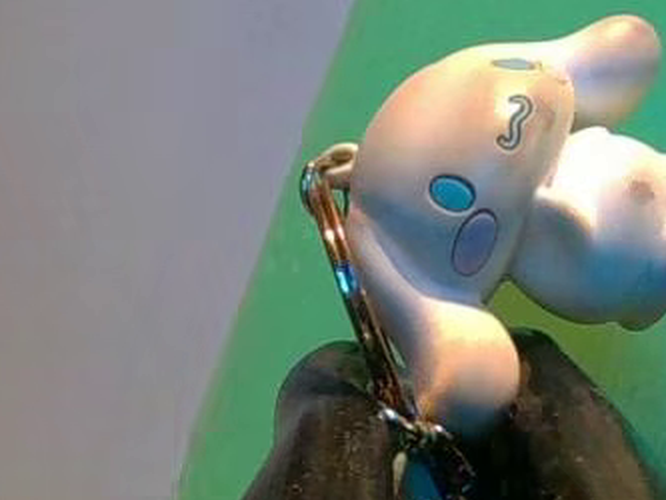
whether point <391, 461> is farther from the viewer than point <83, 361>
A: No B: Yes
A
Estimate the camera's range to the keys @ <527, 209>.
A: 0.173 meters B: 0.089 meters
B
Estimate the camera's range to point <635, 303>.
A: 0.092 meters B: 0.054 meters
A
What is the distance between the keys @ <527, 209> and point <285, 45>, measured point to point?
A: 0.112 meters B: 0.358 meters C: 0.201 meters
A
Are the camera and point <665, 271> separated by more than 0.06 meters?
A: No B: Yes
B
